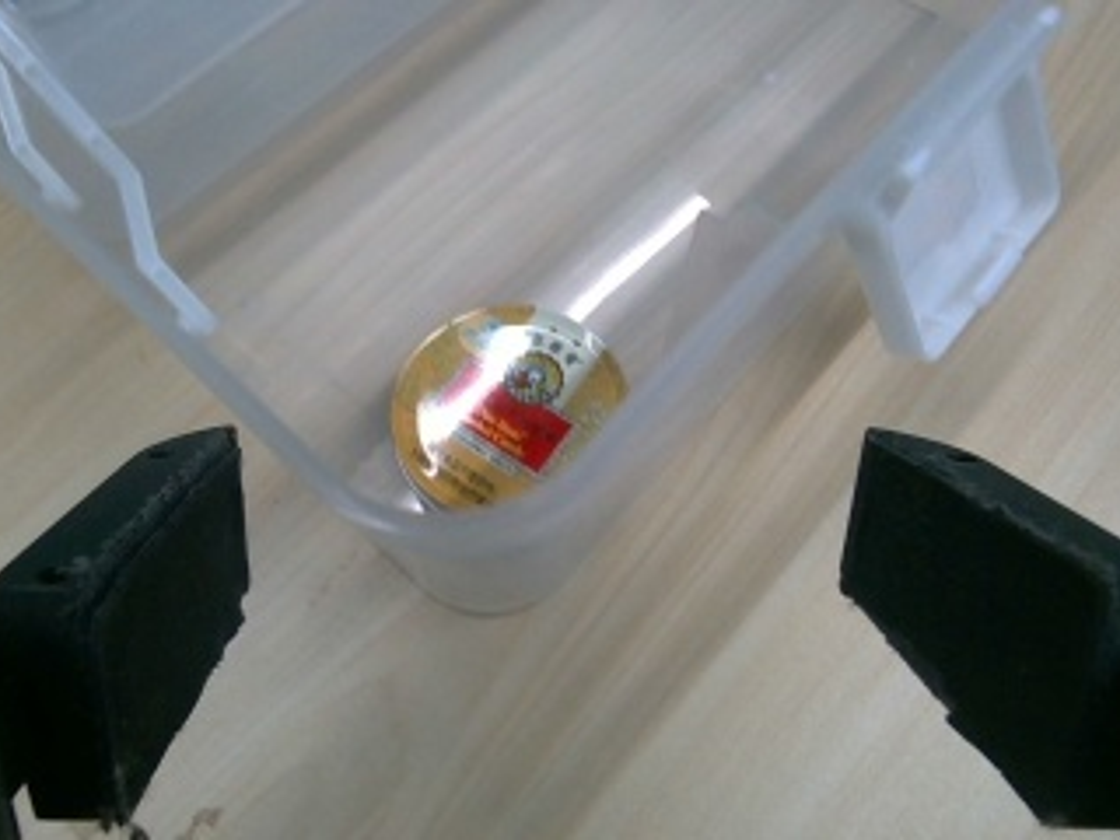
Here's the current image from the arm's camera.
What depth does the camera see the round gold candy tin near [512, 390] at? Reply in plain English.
The camera's distance to the round gold candy tin near [512, 390] comes out to 0.224 meters.
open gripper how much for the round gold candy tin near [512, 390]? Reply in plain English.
The estimated width of the round gold candy tin near [512, 390] is 0.069 meters.
